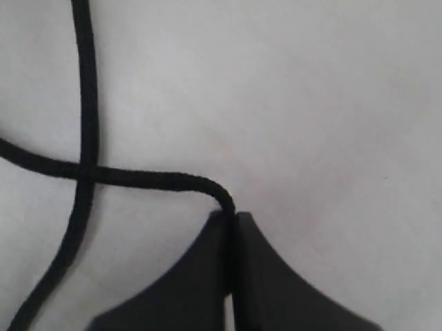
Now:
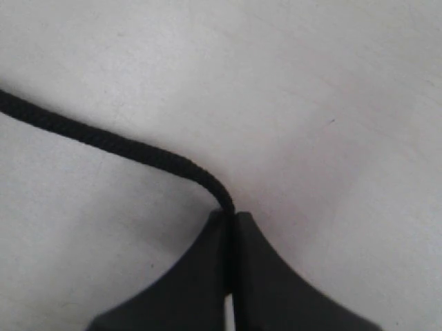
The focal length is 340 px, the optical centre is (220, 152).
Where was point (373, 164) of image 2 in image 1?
[416, 225]
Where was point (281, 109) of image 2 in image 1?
[353, 168]
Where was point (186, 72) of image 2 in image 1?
[286, 126]
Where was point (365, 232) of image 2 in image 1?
[404, 280]
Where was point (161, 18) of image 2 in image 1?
[276, 83]
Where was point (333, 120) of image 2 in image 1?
[391, 184]
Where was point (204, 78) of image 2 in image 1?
[299, 134]
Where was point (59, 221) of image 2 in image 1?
[167, 226]
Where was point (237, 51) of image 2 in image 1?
[327, 118]
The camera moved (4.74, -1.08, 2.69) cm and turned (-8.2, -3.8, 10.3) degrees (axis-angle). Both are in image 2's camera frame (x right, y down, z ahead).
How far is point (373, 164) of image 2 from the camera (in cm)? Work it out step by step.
Same point in image 1: (416, 225)
Lens distortion: small
With the camera's turn undone = (416, 225) rotated by (8.2, 3.8, -10.3) degrees = (450, 139)
Shift in x = 450 − 373 = 77 px
Pixels from centre = 450 − 220 = 230 px
Depth = (focal length × move right − pixels from centre × move ahead) ÷ shift = (340 × 4.74 − 230 × 2.69) ÷ 77 = (1611.6 − 618.7) ÷ 77 = 992.9 ÷ 77 = 12.9 cm
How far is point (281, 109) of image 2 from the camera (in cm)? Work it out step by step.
Same point in image 1: (353, 168)
Lens distortion: small
With the camera's turn undone = (353, 168) rotated by (8.2, 3.8, -10.3) degrees = (377, 92)
Shift in x = 377 − 281 = 96 px
Pixels from centre = 377 − 220 = 157 px
Depth = (focal length × move right − pixels from centre × move ahead) ÷ shift = (340 × 4.74 − 157 × 2.69) ÷ 96 = (1611.6 − 422.33) ÷ 96 = 1189.27 ÷ 96 = 12.4 cm
